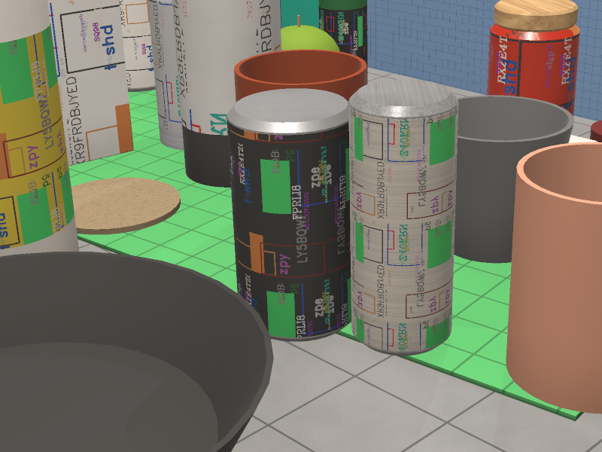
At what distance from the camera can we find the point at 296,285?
21.60 inches

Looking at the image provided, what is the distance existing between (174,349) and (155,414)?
4.9 centimetres

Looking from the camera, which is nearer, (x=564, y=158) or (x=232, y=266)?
(x=564, y=158)

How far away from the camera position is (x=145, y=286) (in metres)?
0.564

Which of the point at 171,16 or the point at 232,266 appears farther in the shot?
the point at 171,16

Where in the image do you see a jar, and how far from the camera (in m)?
(535, 50), 0.809 m

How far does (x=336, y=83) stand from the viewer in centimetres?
64.0

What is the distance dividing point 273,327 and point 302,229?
5.9 cm

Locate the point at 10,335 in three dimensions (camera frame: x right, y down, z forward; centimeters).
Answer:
(-15.5, 5.8, 56.9)

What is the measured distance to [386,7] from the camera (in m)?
1.277

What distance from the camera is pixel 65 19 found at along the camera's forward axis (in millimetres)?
784

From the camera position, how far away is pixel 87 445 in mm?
484

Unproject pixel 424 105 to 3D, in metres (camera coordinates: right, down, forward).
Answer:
(0.057, -0.056, 0.497)

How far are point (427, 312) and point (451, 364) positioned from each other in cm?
3.0

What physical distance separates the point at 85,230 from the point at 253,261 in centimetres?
19.1

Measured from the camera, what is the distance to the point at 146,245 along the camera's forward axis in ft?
2.246

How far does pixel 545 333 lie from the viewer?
494mm

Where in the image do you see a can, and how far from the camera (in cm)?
(292, 209), 53.2 cm

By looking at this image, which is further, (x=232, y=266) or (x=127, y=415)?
(x=232, y=266)
